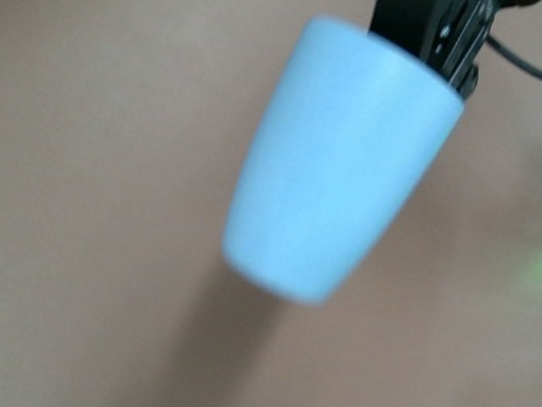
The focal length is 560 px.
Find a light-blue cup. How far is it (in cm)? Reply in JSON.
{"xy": [360, 117], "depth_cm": 26.6}
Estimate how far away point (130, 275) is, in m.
0.512
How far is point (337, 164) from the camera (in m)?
0.270
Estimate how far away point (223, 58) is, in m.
0.670
